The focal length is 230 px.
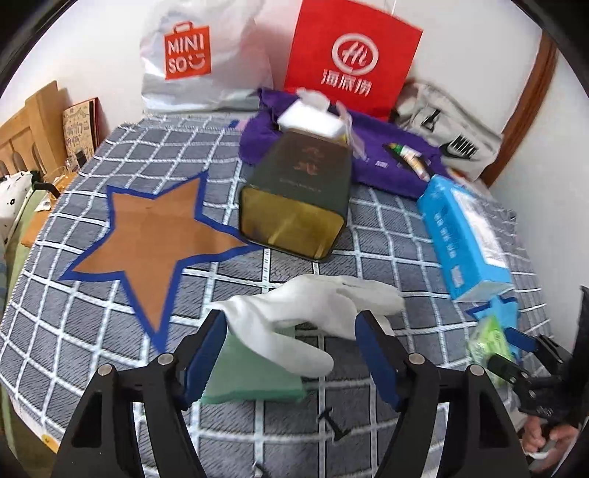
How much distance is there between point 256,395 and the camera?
122 mm

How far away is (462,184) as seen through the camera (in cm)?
40.0

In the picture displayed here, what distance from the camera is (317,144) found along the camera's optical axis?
0.20 metres

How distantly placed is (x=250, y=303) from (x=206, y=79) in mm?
352

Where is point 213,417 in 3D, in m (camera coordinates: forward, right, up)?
(0.114, -0.051, -0.106)

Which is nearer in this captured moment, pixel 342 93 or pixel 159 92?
pixel 159 92

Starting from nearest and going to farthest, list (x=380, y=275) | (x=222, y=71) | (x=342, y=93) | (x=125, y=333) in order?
1. (x=125, y=333)
2. (x=380, y=275)
3. (x=222, y=71)
4. (x=342, y=93)

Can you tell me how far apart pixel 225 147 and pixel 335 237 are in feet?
0.67

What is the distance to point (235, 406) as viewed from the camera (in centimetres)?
12.1

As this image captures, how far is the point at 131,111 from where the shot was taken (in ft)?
1.39

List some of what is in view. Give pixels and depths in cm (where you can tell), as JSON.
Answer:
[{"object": "white bag", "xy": [191, 59]}, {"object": "purple cloth", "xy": [383, 162]}, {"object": "green cuff", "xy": [251, 377], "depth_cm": 12.3}, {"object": "brown felt star", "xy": [155, 235], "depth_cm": 17.8}, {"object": "dark green box", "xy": [298, 199], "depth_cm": 14.8}, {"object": "red bag", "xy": [350, 59]}]

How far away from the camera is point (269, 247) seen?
197 millimetres

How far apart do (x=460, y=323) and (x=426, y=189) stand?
18.4cm

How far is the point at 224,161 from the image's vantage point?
0.25m

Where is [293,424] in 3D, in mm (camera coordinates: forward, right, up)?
(121, 2, -113)

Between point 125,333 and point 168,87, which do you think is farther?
point 168,87

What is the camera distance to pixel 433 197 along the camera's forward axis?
24.6 centimetres

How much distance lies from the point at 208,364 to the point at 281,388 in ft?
0.21
